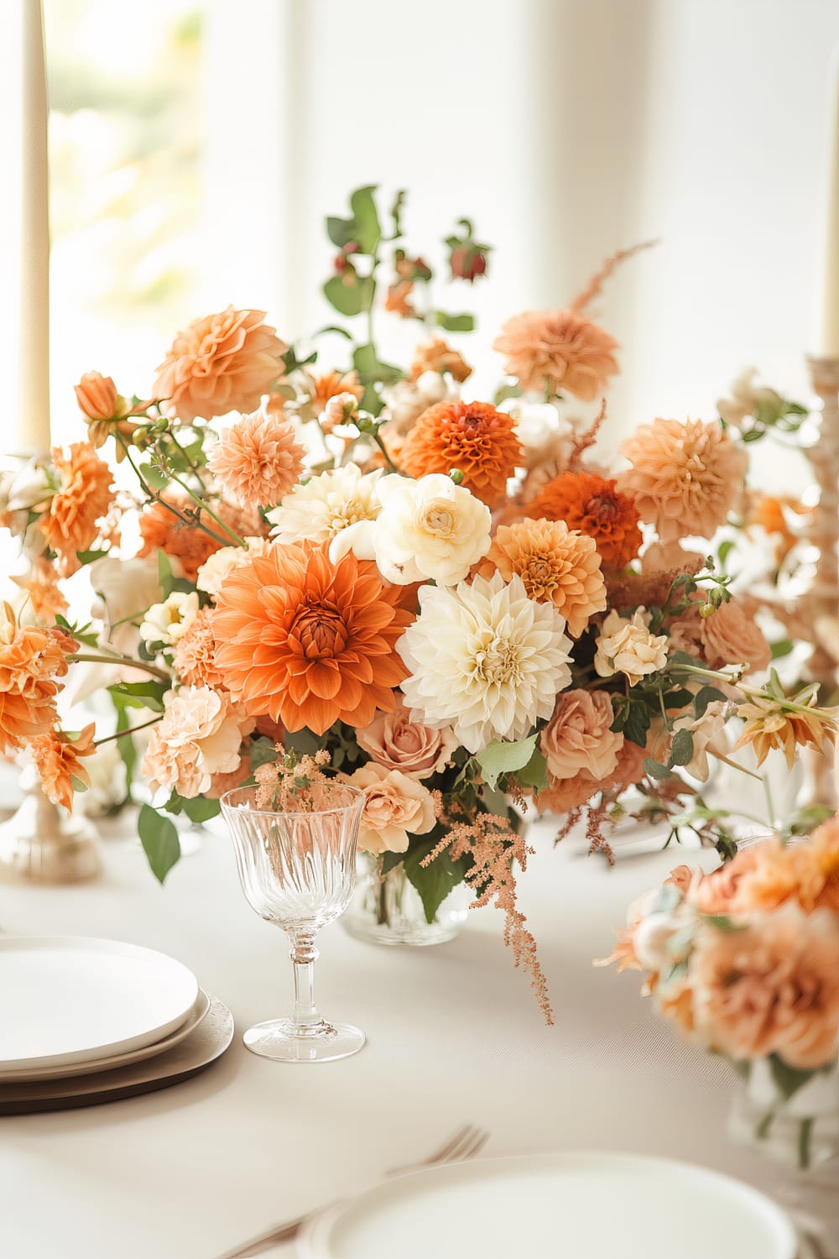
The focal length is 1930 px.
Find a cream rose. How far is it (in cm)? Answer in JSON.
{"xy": [423, 531], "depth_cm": 114.3}
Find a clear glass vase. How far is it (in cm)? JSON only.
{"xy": [399, 908], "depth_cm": 135.2}
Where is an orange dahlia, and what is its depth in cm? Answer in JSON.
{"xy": [309, 639], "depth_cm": 113.2}
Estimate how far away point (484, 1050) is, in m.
1.17
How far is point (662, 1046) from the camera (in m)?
1.17
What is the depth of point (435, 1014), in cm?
122.6
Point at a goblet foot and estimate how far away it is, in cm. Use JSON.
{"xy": [304, 1042], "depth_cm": 117.1}
